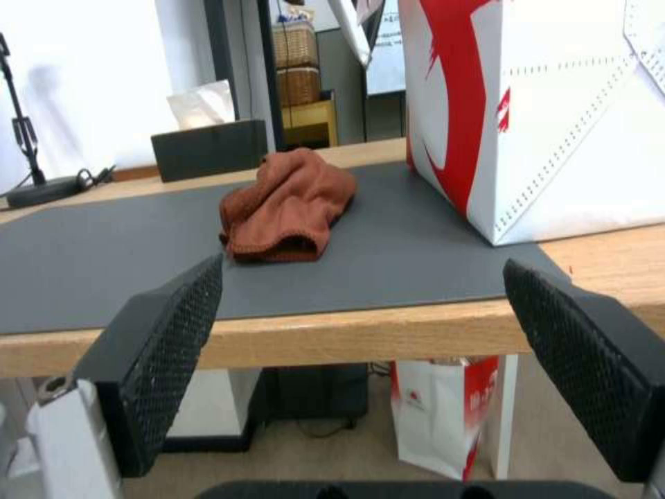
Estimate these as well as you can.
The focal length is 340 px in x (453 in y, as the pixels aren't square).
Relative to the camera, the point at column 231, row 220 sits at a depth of 29.4 cm.
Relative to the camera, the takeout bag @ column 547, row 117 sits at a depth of 23.2 cm.
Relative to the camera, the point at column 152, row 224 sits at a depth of 45.6 cm.
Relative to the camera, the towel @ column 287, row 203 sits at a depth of 31.6 cm.
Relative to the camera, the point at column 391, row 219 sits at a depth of 34.1 cm.
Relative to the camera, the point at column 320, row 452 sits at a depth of 110.1 cm.
